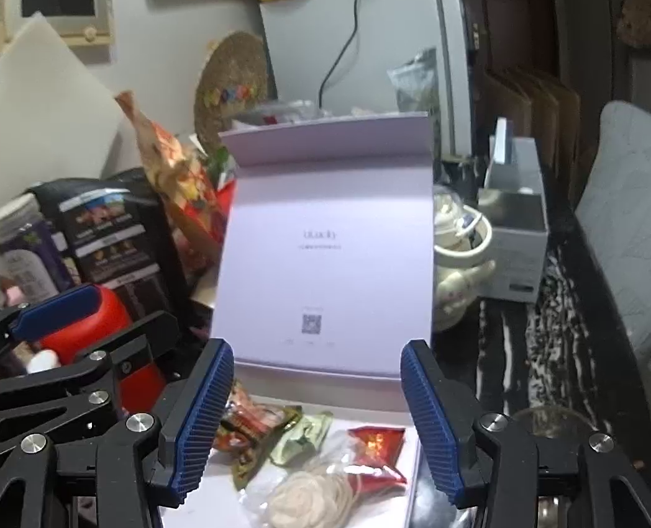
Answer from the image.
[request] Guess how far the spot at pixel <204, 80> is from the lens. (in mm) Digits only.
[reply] 525
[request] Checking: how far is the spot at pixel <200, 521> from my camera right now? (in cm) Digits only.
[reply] 28
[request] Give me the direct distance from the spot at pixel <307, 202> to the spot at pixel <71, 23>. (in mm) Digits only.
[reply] 479
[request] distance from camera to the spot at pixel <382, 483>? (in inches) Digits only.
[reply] 11
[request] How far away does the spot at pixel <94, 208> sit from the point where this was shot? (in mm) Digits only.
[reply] 360
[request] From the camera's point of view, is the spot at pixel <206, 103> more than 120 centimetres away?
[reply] no
